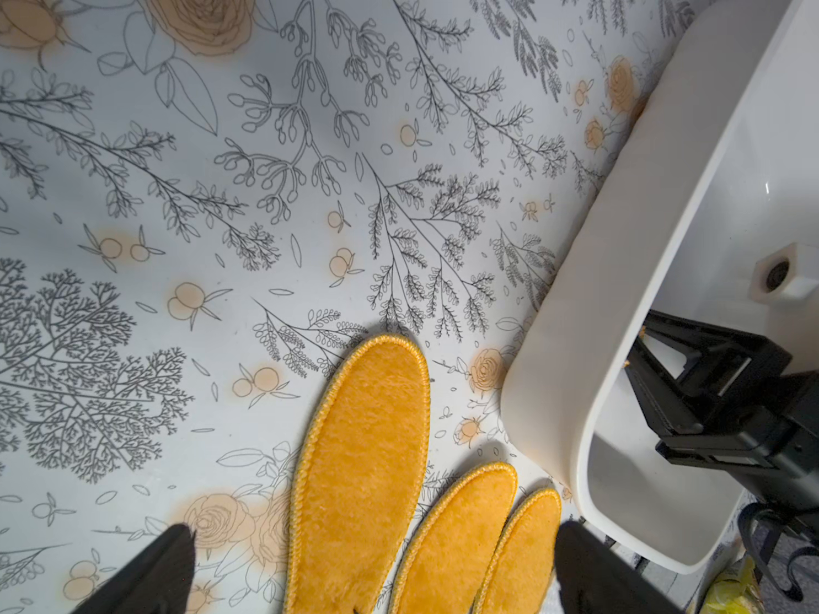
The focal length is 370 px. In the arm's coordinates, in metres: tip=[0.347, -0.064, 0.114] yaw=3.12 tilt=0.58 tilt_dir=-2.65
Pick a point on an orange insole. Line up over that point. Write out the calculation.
Orange insole: at (362, 464)
Where the gripper would land: (268, 406)
Offset right in the image ≈ 0.047 m
Offset up in the image ≈ -0.038 m
Image right, in the arm's axes = (cos(yaw), sin(yaw)) = (cos(3.12), sin(3.12)) = (-1.000, 0.022)
Image up, in the arm's axes = (-sin(yaw), cos(yaw)) = (-0.022, -1.000)
Move = offset right × image right + offset up × image up = 0.047 × (-1.000, 0.022) + (-0.038) × (-0.022, -1.000) = (-0.046, 0.039) m
New position = tip + move = (0.347, -0.064) + (-0.046, 0.039) = (0.301, -0.025) m
Length of the move = √((-0.046)² + 0.039²) = 0.060 m
Lined up before the move (within 0.02 m)? 0.060 ≥ 0.02, so no
